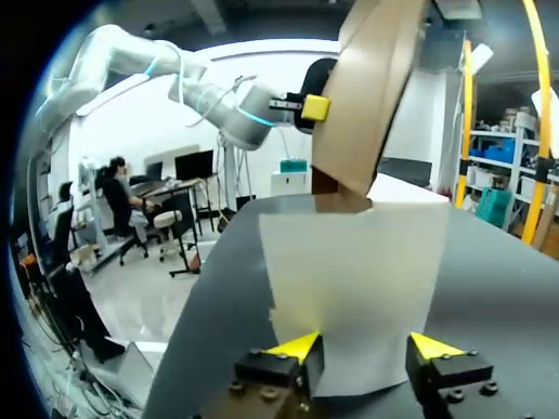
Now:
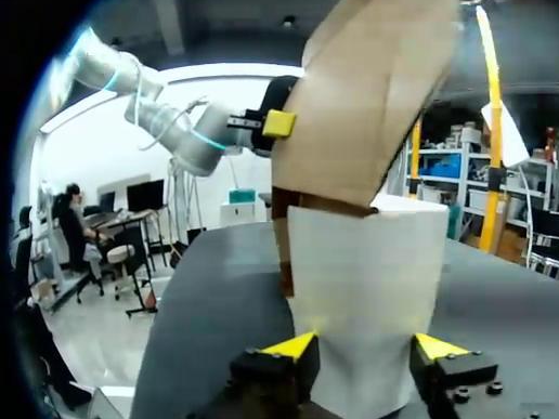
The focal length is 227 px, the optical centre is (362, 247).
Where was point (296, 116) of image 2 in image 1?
[330, 101]
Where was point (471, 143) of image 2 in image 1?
[525, 129]
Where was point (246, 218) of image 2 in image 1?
[297, 187]
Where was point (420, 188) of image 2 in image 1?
[472, 170]
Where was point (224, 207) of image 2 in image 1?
[275, 176]
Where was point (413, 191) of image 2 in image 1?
[463, 172]
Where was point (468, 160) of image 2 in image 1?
[522, 146]
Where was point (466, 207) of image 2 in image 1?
[517, 194]
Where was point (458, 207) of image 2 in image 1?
[510, 193]
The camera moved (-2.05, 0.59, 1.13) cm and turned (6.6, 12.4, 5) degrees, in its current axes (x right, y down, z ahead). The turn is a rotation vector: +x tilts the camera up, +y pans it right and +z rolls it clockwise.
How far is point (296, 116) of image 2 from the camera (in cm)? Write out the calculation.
Same point in image 1: (330, 101)
Lens distortion: too large to triangulate
Depth ≈ 16.8 cm
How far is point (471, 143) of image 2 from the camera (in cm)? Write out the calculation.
Same point in image 1: (525, 129)
Lens distortion: too large to triangulate
Depth ≈ 245.4 cm
